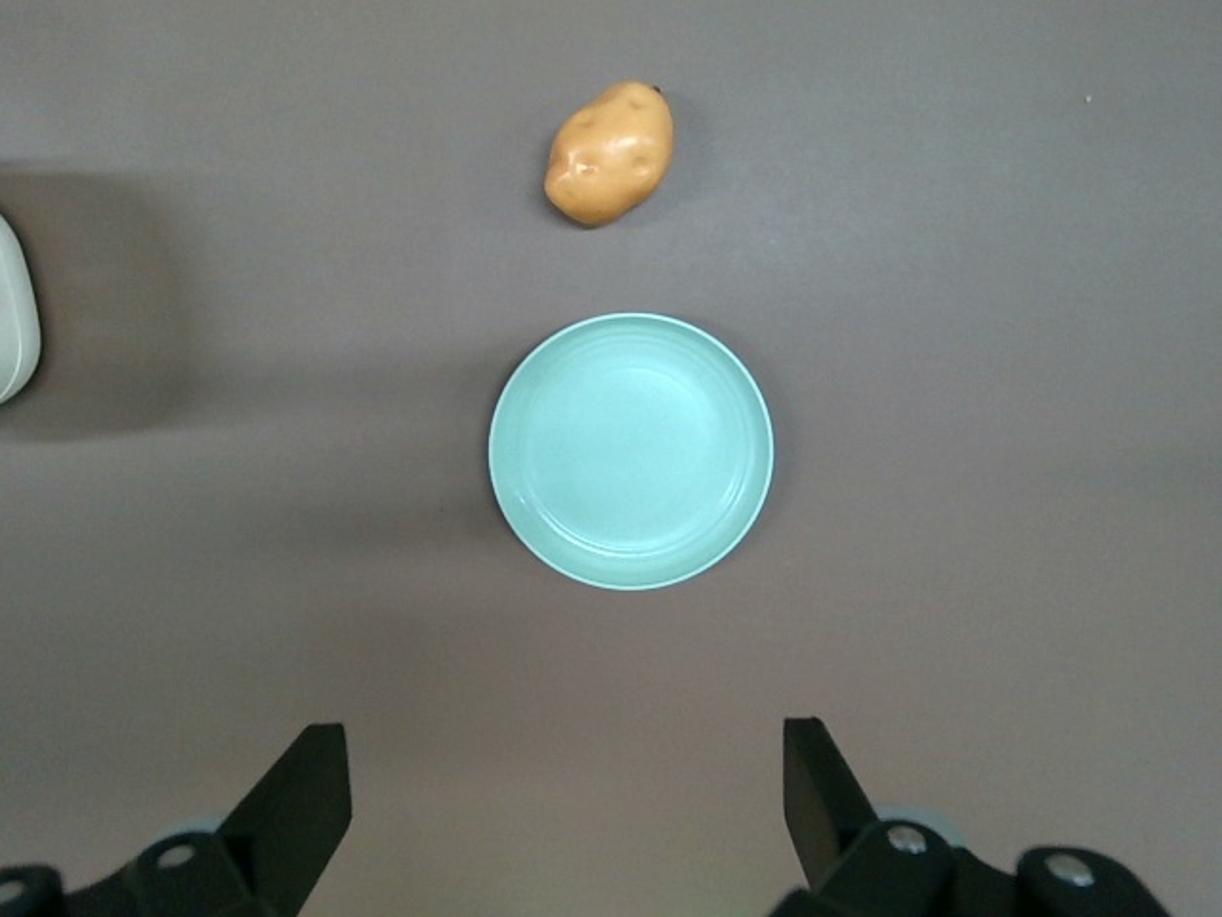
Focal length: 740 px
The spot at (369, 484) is 0 cm above the table.
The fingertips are 38 cm off the table.
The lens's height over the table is 52 cm.
